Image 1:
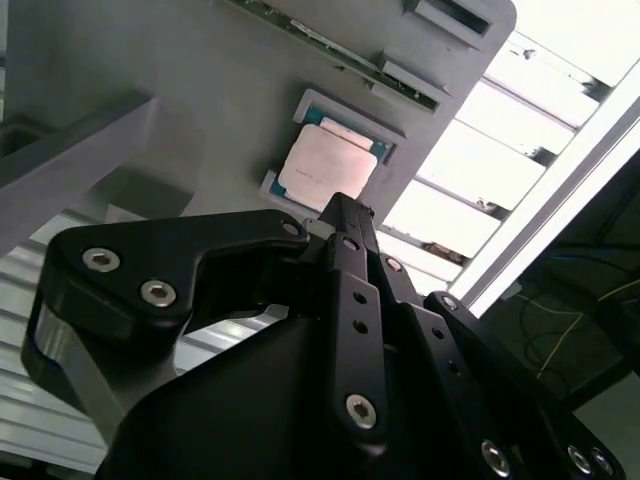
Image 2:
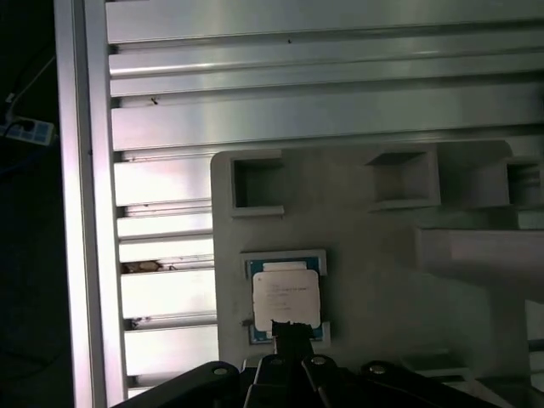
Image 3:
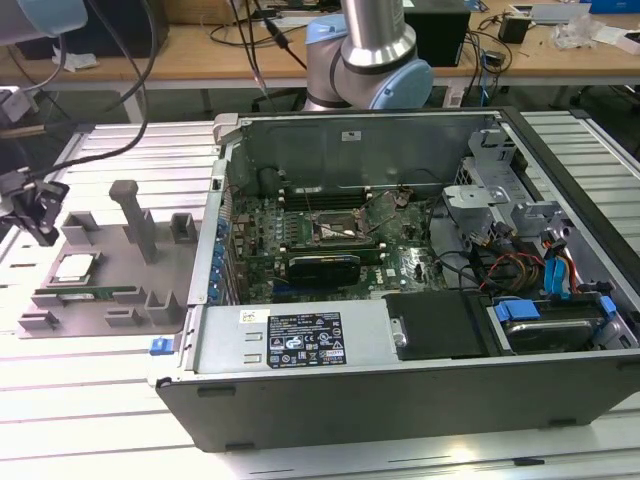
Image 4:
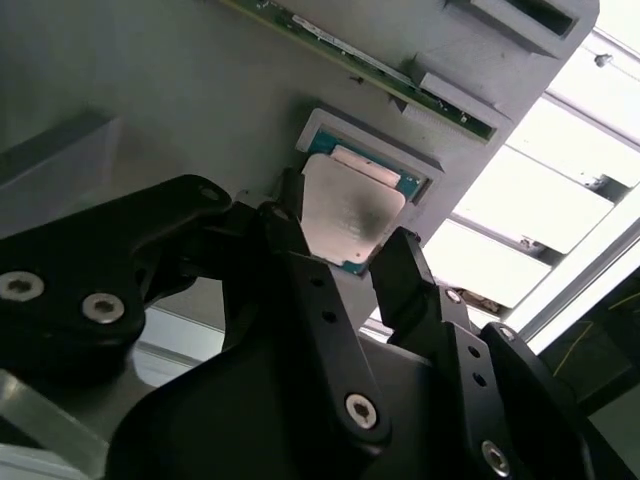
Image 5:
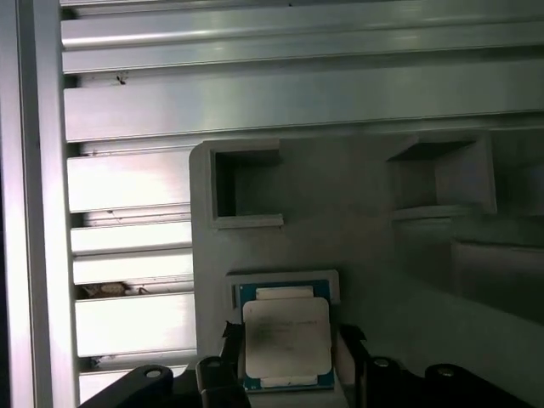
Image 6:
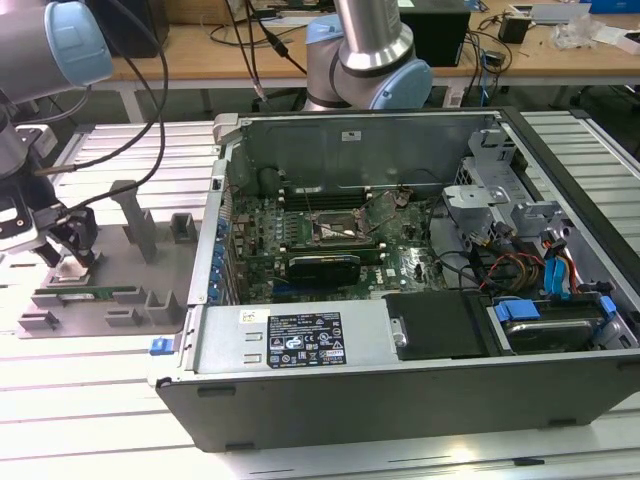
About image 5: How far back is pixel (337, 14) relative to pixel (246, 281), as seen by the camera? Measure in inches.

1in

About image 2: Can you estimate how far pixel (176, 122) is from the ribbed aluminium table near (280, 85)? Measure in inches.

3in

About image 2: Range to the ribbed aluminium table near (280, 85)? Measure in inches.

10in

